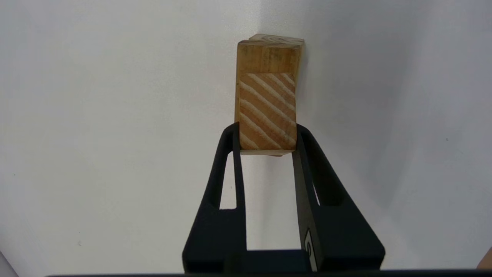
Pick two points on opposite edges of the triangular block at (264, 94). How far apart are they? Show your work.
True size ~ 2.6 cm
Endpoints: (235, 93), (295, 97)
Apparent size = sqrt((295 - 235)**2 + (97 - 93)**2) = 60 px
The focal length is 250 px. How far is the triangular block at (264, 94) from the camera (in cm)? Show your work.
Distance from the camera = focal length * true size / apparent size = 250 * 2.6 / 60 = 10.8 cm
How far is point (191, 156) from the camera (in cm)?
20.9
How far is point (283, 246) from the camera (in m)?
0.24
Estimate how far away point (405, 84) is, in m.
0.15
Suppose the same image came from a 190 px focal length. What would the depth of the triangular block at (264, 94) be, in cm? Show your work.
Distance from the camera = focal length * true size / apparent size = 190 * 2.6 / 60 = 8.2 cm
